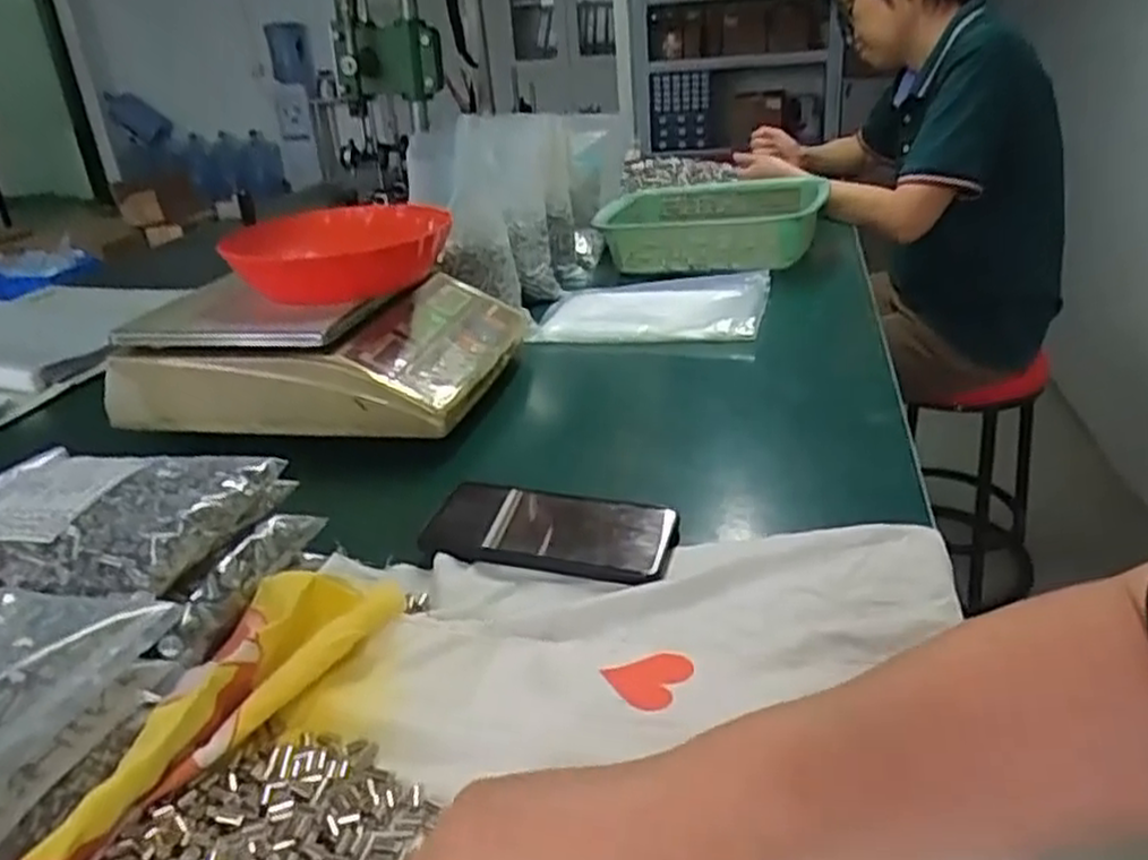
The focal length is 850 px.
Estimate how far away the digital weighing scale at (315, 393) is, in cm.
84.0
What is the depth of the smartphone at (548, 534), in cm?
56.3
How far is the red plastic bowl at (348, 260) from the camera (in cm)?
81.2
